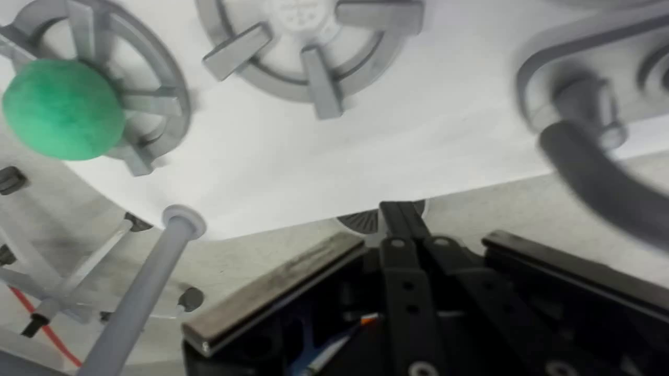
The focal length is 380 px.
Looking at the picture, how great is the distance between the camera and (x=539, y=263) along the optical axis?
0.341ft

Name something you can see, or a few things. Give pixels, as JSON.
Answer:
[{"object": "curved spout", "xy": [600, 177]}]

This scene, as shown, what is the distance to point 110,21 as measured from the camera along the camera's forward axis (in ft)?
0.853

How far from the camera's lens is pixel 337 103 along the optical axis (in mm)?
251

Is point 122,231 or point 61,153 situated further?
point 122,231

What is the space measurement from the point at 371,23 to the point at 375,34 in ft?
0.068

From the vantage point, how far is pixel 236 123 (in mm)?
300

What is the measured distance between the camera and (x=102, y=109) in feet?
0.891

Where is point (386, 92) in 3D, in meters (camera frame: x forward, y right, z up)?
(0.263, 0.034, 0.067)

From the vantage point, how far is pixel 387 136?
284 millimetres

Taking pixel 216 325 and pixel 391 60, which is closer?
pixel 216 325

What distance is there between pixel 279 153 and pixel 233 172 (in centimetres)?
5.0

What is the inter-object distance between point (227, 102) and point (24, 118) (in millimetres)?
126

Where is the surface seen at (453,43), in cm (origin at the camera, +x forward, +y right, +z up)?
(23.7, 7.2, 9.0)

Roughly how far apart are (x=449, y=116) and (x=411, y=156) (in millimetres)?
41

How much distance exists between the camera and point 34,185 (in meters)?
1.485

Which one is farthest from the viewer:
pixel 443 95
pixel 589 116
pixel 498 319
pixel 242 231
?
pixel 242 231

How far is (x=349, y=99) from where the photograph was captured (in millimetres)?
270
